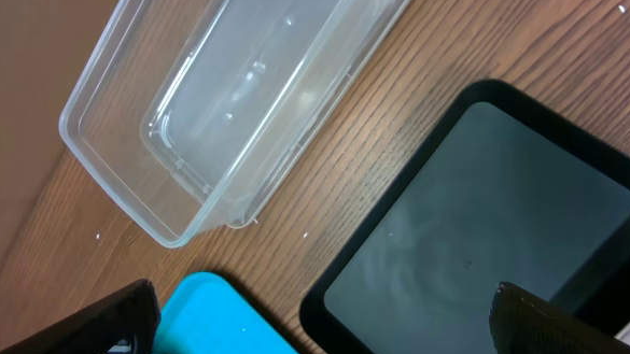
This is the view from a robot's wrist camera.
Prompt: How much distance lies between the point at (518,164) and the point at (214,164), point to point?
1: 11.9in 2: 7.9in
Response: 1: 11.9in

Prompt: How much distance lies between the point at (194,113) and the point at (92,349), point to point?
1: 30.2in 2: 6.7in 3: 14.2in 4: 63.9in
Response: 3: 14.2in

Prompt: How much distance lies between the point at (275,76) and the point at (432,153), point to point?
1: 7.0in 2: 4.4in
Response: 1: 7.0in

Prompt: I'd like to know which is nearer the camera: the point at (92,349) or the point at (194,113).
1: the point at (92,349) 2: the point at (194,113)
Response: 1: the point at (92,349)

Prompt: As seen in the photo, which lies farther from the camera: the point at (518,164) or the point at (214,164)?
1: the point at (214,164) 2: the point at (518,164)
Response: 1: the point at (214,164)

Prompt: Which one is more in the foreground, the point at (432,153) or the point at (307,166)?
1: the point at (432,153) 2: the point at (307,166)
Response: 1: the point at (432,153)

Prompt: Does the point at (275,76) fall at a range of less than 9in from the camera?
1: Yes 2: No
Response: 2: No

